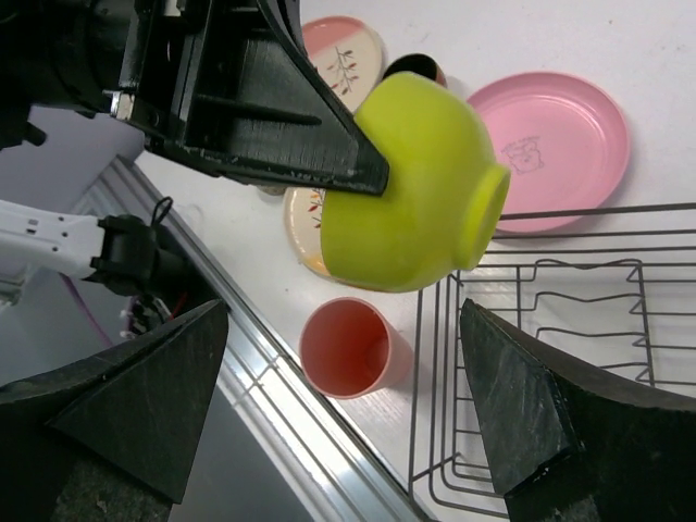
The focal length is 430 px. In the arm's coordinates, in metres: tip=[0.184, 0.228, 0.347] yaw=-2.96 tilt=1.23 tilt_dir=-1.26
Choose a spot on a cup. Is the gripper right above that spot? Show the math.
Cup: at (353, 356)
Spot straight below the gripper: (470, 374)
Error right in the picture: about -0.117 m
Error up in the picture: about 0.020 m
Picture right, in the arm's axes = (cos(yaw), sin(yaw)) = (cos(-2.96), sin(-2.96)) = (-0.984, -0.181)
Picture up, in the arm's axes = (-sin(yaw), cos(yaw)) = (0.181, -0.984)
Move = error right * picture right + error up * picture up = -0.117 * (-0.984, -0.181) + 0.020 * (0.181, -0.984) = (0.119, 0.001) m
Goal = tip + move = (0.184, 0.228) + (0.119, 0.001) = (0.303, 0.229) m
Length of the move = sqrt(0.119^2 + 0.001^2) = 0.119 m
Lined up (within 0.02 m)? 0.119 >= 0.02, so no
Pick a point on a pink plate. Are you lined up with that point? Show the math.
Pink plate: at (559, 133)
Spot straight below the gripper: (470, 374)
Error right in the picture: about 0.124 m
Error up in the picture: about 0.263 m
Picture right, in the arm's axes = (cos(yaw), sin(yaw)) = (cos(-2.96), sin(-2.96)) = (-0.984, -0.181)
Picture up, in the arm's axes = (-sin(yaw), cos(yaw)) = (0.181, -0.984)
Move = error right * picture right + error up * picture up = 0.124 * (-0.984, -0.181) + 0.263 * (0.181, -0.984) = (-0.074, -0.281) m
Goal = tip + move = (0.184, 0.228) + (-0.074, -0.281) = (0.110, -0.053) m
Length of the move = sqrt((-0.074)^2 + (-0.281)^2) = 0.291 m
Lined up (within 0.02 m)? 0.291 >= 0.02, so no
